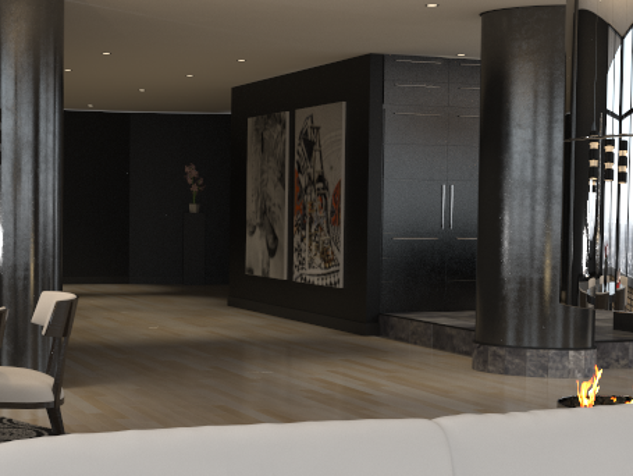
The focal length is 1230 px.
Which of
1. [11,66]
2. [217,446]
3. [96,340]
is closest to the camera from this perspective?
[217,446]

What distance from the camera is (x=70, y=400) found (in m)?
7.67

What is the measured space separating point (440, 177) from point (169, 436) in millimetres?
10131

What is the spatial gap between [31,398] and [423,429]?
11.1 ft

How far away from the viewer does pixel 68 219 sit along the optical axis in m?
19.0

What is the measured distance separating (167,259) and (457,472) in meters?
17.2

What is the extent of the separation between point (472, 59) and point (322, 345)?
3394mm

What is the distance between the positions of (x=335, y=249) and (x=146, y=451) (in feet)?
33.8

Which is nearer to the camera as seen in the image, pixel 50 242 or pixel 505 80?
pixel 50 242

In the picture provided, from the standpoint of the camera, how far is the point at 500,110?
939 cm

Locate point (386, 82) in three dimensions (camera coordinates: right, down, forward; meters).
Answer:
(0.66, -1.50, 12.01)

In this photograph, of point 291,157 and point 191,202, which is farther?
point 191,202

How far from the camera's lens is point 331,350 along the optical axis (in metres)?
10.8

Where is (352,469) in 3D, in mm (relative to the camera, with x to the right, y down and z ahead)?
(69, 451, 2402)

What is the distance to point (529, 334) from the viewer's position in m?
9.30

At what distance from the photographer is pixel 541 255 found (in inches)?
365

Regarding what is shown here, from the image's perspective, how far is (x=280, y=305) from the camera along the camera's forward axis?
1391cm

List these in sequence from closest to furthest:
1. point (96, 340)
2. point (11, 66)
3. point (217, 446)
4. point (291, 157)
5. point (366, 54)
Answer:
point (217, 446) < point (11, 66) < point (96, 340) < point (366, 54) < point (291, 157)

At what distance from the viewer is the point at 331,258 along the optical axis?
12.6 meters

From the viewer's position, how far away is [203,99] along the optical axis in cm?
1709

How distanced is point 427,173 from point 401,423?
9799 millimetres

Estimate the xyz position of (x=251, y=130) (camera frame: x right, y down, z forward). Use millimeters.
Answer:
(-783, -1282, 14634)

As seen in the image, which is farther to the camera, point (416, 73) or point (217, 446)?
point (416, 73)
